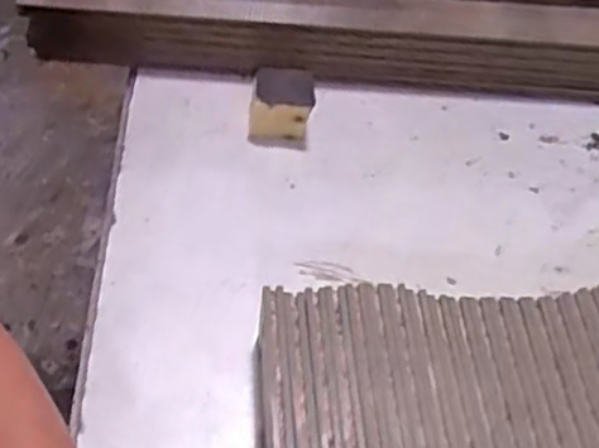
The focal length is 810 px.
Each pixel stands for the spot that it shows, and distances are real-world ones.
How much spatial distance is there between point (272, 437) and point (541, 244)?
0.34 m

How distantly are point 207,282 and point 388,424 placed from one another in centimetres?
21.5

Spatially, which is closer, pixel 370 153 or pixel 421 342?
pixel 421 342

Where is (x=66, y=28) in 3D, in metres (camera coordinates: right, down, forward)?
(-0.233, -0.196, 0.805)

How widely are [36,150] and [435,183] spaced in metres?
1.37

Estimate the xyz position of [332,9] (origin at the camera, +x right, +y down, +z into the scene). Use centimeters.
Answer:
(3.4, -21.7, 81.7)

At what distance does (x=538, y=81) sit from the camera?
2.825 feet

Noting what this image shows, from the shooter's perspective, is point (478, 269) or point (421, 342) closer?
point (421, 342)

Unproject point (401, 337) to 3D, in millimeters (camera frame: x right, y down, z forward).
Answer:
(74, 83, 593)

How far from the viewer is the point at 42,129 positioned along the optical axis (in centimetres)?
196.8

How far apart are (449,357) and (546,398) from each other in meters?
0.07

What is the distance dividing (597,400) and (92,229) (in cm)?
135.5

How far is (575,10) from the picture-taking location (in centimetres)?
84.9

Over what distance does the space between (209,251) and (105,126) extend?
1356mm

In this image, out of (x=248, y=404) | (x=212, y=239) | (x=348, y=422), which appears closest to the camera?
(x=348, y=422)

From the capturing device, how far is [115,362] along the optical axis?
2.099ft

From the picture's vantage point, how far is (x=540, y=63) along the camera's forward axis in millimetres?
847

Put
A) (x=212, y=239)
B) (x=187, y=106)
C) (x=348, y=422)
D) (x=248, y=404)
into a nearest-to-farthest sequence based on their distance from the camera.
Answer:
(x=348, y=422) → (x=248, y=404) → (x=212, y=239) → (x=187, y=106)

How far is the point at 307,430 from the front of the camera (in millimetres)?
537

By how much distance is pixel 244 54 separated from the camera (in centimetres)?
83.9

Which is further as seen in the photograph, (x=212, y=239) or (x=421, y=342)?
(x=212, y=239)

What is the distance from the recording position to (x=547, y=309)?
2.035 ft

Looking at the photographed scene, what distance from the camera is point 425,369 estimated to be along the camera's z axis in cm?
58.1
